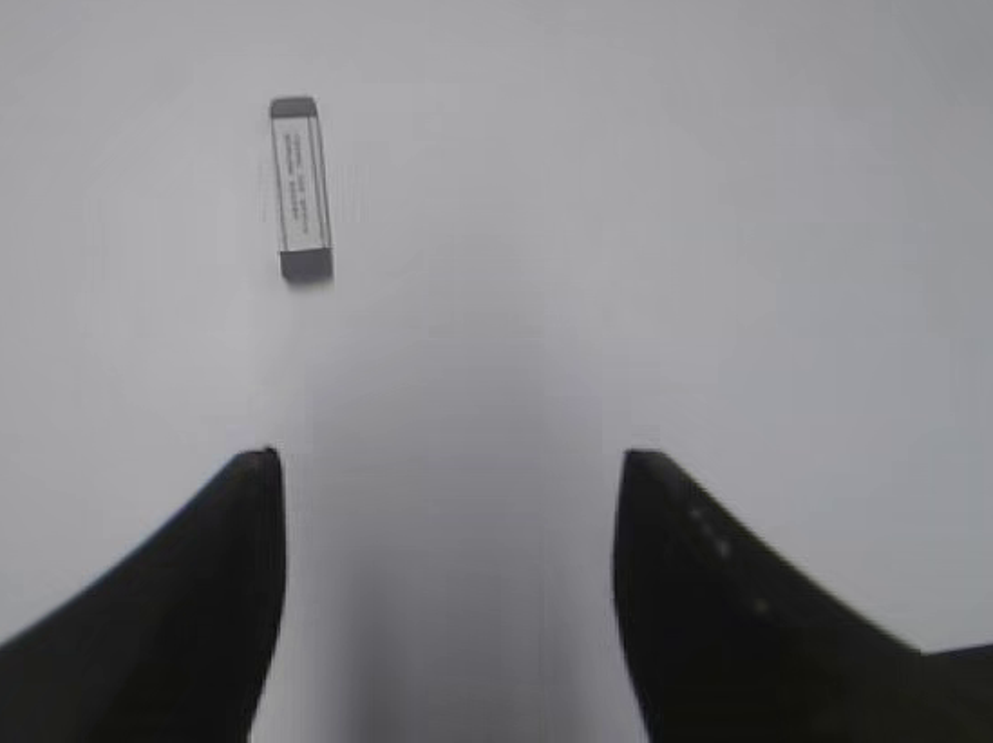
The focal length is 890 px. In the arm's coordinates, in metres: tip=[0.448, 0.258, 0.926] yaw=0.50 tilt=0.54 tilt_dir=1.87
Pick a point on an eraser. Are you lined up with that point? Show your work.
Eraser: pixel (302, 192)
Going straight down, the gripper lands at: (387, 474)
Offset right in the image ≈ -0.027 m
Offset up in the image ≈ 0.081 m
Image right, in the arm's axes = (cos(yaw), sin(yaw)) = (cos(0.50), sin(0.50)) = (0.878, 0.479)
Image up, in the arm's axes = (-sin(yaw), cos(yaw)) = (-0.479, 0.878)
Move = offset right · image right + offset up · image up = -0.027 · (0.878, 0.479) + 0.081 · (-0.479, 0.878) = (-0.063, 0.058) m
Goal = tip + move = (0.448, 0.258) + (-0.063, 0.058) = (0.385, 0.316) m
Length of the move = √((-0.063)² + 0.058²) = 0.086 m
Lined up (within 0.02 m)? 0.086 ≥ 0.02, so no
